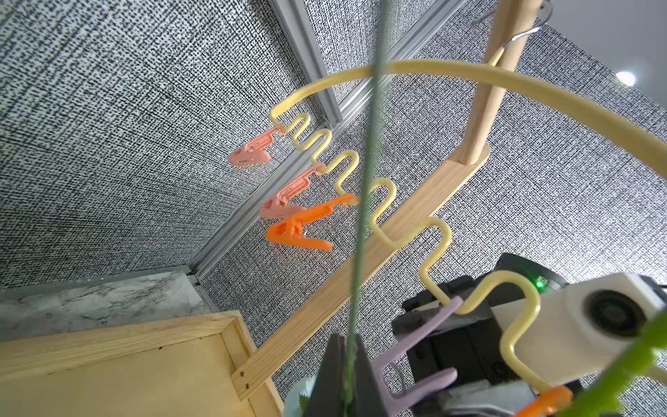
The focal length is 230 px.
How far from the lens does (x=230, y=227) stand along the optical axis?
0.54 m

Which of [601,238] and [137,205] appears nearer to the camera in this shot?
[137,205]

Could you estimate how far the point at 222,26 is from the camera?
262 millimetres

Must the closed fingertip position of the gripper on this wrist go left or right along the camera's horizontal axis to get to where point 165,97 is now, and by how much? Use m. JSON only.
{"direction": "left", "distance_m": 0.204}

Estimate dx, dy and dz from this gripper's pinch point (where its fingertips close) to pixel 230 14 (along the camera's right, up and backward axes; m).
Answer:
(-0.124, 0.257, -0.164)

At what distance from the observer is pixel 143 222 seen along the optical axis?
0.37 meters

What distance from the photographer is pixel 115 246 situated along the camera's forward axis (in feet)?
1.18

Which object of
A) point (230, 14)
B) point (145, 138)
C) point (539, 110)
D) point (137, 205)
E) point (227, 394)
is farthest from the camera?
point (539, 110)

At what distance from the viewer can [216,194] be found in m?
0.45

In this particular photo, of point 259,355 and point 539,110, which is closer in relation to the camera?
point 259,355

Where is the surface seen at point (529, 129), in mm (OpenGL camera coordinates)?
(401, 166, -495)

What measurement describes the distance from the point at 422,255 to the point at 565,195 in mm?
305

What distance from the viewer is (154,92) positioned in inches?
10.19

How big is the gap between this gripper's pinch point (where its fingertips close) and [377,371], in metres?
0.04

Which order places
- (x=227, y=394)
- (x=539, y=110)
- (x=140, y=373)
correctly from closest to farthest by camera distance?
1. (x=140, y=373)
2. (x=227, y=394)
3. (x=539, y=110)

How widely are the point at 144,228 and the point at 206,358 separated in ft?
0.75

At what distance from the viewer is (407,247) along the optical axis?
0.51 m

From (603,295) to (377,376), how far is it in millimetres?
123

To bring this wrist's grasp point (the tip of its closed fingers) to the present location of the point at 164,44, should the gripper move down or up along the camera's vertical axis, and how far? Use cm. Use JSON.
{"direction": "up", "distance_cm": 21.0}

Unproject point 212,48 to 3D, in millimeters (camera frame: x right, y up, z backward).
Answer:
(-149, 178, -270)

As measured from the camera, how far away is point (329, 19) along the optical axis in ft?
1.17

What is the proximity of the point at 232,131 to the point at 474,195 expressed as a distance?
18.96 inches

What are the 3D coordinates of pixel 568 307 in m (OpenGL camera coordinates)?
(0.128, -0.050, -0.131)

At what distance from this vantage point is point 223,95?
319mm

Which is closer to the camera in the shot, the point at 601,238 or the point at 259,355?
the point at 259,355

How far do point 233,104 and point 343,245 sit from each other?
33.0cm

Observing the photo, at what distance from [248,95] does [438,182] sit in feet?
1.03
